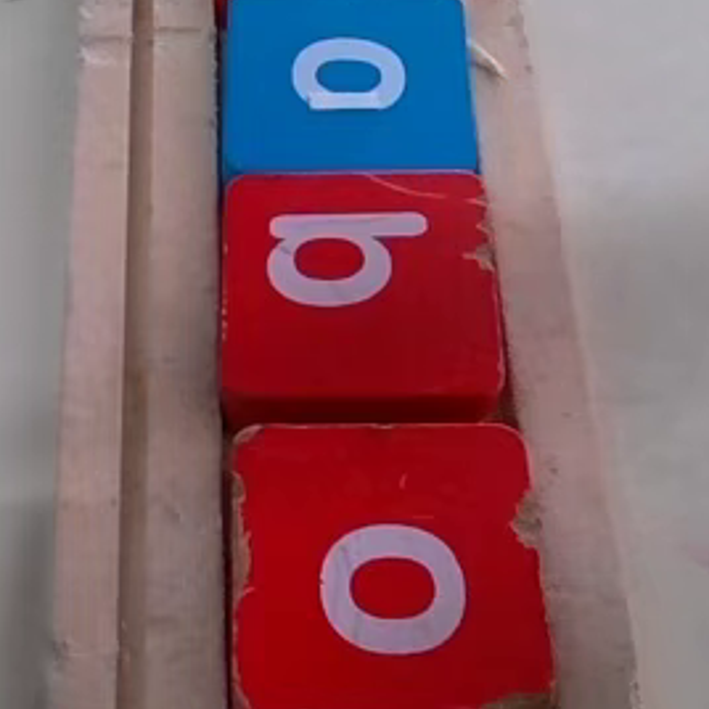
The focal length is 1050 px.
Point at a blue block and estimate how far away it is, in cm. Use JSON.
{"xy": [342, 46], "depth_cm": 13.2}
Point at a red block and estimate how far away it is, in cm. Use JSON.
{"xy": [390, 604], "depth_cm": 10.1}
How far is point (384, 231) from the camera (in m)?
0.119
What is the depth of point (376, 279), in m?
0.116
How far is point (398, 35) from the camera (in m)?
0.132
